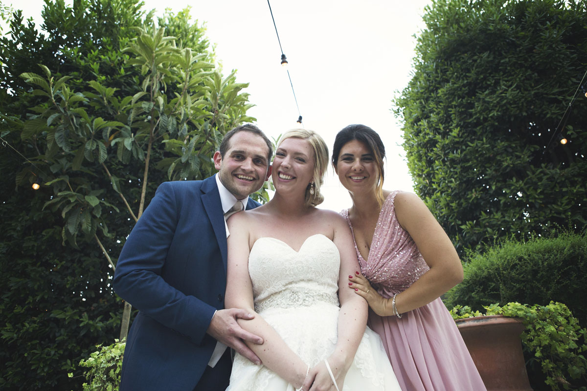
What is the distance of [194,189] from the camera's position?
221 centimetres

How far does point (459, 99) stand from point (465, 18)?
108 cm

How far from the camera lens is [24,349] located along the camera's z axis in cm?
332

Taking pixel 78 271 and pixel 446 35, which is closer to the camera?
pixel 78 271

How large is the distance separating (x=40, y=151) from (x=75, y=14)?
159cm

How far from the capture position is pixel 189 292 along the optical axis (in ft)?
6.28

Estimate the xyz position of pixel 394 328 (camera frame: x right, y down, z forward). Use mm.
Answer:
(585, 769, 2018)

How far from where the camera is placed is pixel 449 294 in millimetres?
3598

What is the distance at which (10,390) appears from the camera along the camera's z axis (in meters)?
3.28

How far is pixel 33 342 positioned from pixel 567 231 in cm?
541

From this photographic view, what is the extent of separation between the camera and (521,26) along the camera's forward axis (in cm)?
428

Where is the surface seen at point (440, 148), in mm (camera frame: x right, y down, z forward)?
(1935, -621, 4586)

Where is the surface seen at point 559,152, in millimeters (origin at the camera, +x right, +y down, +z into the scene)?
(3130, -503, 4094)

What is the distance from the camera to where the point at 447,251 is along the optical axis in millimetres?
1902

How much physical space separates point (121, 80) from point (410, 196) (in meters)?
3.46

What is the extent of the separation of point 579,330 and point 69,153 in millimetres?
4693

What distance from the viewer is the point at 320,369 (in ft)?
5.21

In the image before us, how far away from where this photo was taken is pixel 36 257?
355 centimetres

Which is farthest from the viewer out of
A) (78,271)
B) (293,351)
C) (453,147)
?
(453,147)

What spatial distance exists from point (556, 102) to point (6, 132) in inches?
230

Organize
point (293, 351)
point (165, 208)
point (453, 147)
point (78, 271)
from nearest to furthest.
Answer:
point (293, 351)
point (165, 208)
point (78, 271)
point (453, 147)

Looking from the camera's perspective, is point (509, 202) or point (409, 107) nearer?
point (509, 202)

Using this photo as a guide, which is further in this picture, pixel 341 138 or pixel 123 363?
pixel 341 138
